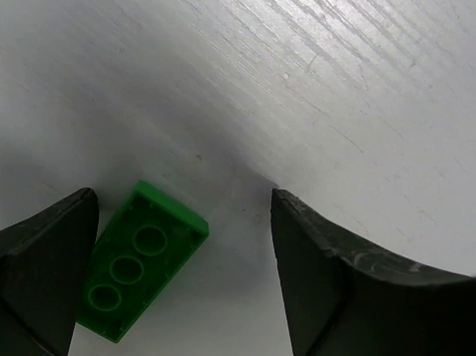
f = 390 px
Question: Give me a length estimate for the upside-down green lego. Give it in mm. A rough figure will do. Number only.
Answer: 61

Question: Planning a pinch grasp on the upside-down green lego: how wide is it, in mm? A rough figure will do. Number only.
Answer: 31

